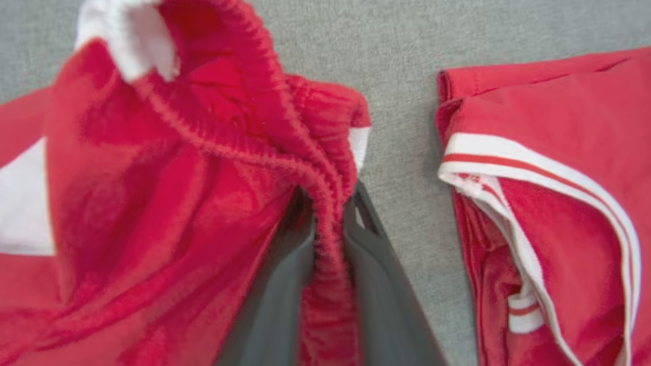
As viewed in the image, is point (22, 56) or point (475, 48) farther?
point (475, 48)

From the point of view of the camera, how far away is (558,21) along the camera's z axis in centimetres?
17.0

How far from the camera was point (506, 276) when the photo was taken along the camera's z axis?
150mm

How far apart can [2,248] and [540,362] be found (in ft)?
0.790

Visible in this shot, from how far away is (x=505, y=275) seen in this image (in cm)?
15.0

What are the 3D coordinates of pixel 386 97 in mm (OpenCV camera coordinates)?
(28, -40, 153)

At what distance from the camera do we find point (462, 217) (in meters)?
0.160

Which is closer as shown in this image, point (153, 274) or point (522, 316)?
point (153, 274)

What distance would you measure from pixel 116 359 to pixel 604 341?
214 mm

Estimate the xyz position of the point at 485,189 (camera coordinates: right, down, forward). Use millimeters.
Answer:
(61, 2, 126)

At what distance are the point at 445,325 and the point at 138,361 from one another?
0.451 feet

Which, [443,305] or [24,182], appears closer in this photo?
[24,182]

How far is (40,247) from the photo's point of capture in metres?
0.132

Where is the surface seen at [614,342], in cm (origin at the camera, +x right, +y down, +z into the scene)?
(13.4, 7.4, 15.5)

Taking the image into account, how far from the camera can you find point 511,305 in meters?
0.150

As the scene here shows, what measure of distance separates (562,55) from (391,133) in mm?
105

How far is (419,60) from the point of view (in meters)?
0.156

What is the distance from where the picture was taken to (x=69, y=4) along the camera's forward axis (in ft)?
0.427

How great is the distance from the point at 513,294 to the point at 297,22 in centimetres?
15.7

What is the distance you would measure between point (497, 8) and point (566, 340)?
0.159 m

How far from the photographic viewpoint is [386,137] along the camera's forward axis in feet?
0.504
